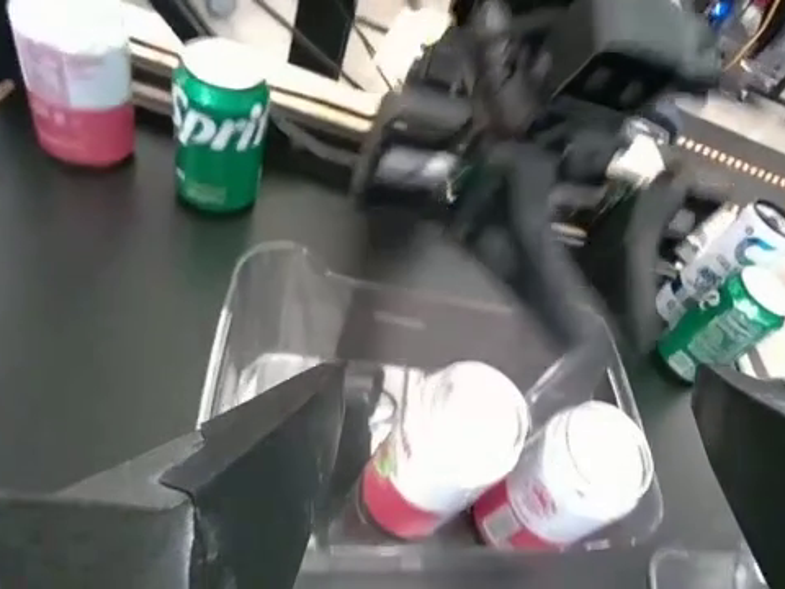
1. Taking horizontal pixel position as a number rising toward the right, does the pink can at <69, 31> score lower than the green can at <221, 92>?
yes
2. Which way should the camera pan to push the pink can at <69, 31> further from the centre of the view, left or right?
right
